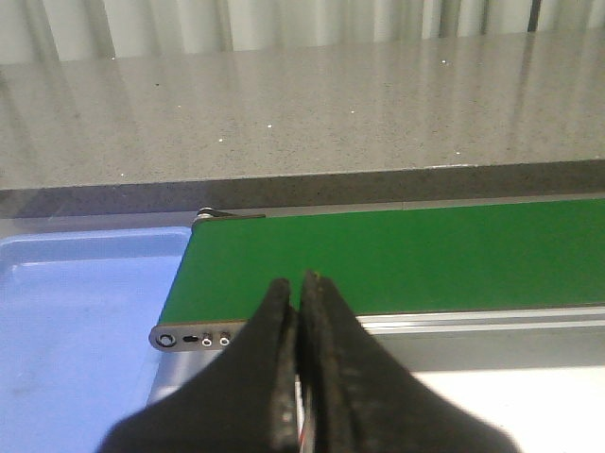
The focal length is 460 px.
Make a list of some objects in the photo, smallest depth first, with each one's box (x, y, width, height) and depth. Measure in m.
green board: [160, 199, 445, 125]; 0.408 m
blue tray: [0, 227, 189, 226]; 0.490 m

